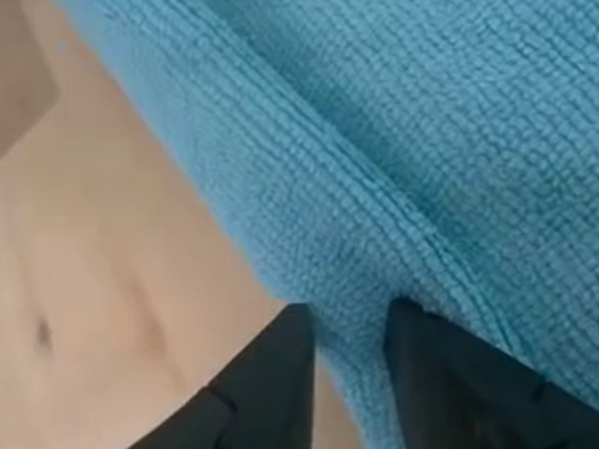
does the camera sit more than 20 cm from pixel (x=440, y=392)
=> no
